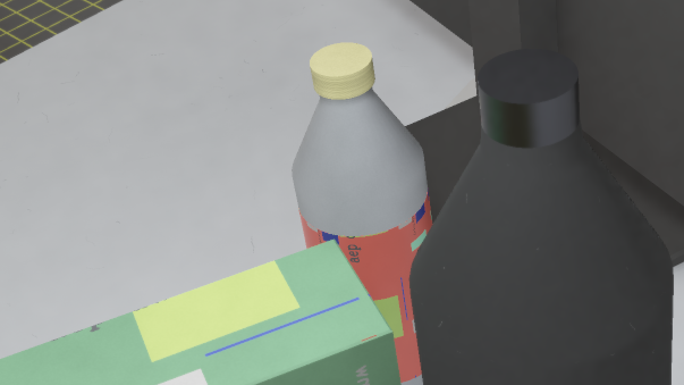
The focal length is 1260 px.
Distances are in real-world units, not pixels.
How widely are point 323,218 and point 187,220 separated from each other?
24.9cm

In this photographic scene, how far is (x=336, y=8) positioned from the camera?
1055 mm

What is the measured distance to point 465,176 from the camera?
1.310 feet

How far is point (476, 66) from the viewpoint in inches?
30.56

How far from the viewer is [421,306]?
0.414 metres

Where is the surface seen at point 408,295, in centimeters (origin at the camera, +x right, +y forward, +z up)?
(3.5, 65.4, -5.3)

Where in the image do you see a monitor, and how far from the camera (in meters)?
(675, 48), 0.626 meters

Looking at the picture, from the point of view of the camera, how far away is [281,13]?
1.061 meters

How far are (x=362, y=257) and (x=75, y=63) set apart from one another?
490mm

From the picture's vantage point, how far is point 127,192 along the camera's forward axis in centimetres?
88.9

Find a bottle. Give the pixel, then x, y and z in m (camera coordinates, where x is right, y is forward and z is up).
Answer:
(365,191), at (0.012, 0.610, 0.001)

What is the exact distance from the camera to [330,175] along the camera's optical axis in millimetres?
611

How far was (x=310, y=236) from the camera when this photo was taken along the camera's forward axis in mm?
644

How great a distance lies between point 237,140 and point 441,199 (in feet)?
0.593

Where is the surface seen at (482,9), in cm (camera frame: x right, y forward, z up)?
(8.3, 73.9, 10.7)
